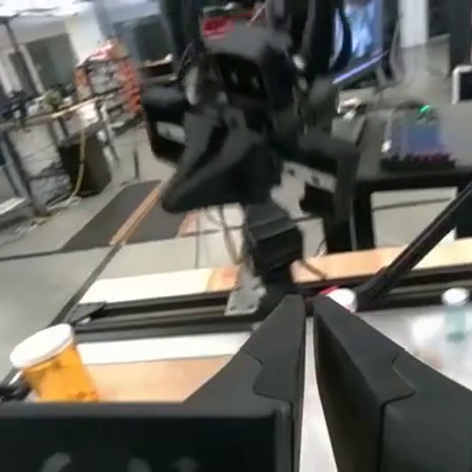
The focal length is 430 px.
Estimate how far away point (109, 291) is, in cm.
81.2
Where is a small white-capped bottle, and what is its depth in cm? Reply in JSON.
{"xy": [456, 295], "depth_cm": 53.2}
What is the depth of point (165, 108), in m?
0.336
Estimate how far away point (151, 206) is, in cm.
354.8
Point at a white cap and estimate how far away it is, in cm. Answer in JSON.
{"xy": [46, 342], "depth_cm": 33.0}
